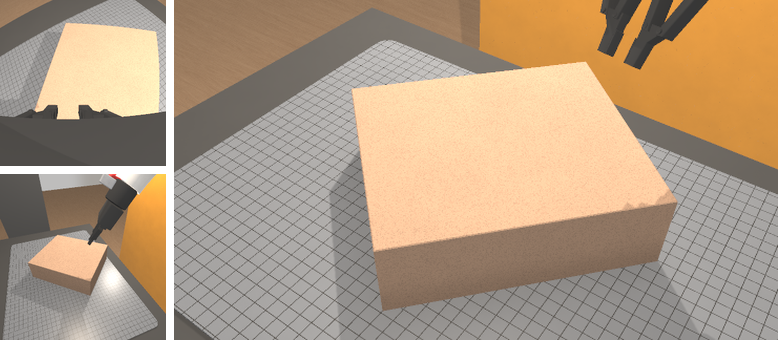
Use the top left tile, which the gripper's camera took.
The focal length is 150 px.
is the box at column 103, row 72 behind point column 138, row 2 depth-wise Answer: Nope
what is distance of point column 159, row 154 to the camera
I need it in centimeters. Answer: Approx. 3.9 cm
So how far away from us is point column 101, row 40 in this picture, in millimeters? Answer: Approx. 294 mm
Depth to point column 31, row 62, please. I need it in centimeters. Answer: Approx. 38.9 cm
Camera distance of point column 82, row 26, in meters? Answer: Approx. 0.317 m
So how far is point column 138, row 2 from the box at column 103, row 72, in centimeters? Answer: Approx. 35.2 cm
